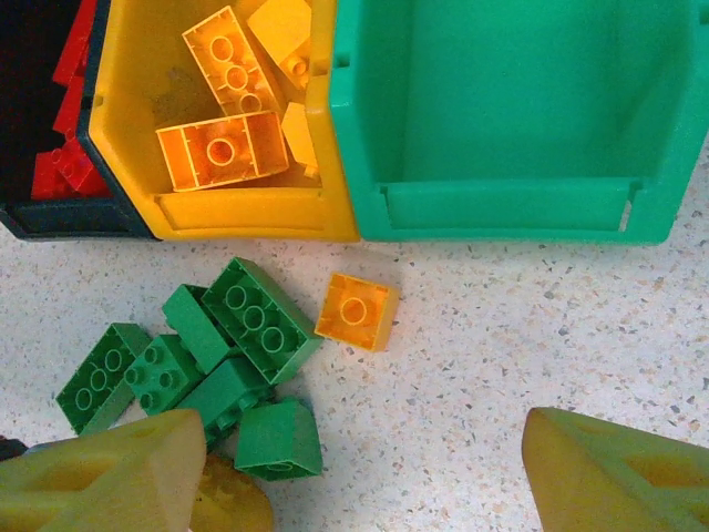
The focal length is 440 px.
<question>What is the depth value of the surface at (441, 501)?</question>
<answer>roughly 20.2 cm</answer>
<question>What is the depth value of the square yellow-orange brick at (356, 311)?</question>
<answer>roughly 20.9 cm</answer>
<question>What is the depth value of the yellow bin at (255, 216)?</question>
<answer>roughly 21.2 cm</answer>
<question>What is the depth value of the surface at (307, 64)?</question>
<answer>roughly 23.0 cm</answer>
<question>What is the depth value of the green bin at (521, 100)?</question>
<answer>roughly 21.0 cm</answer>
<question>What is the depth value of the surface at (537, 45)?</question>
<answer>roughly 21.1 cm</answer>
